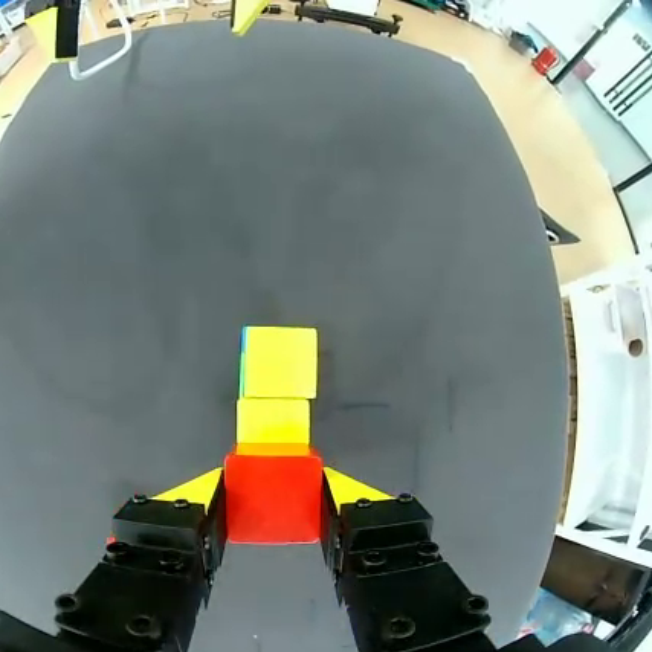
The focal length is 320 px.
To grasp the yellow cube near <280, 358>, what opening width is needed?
Approx. 3.1 centimetres.

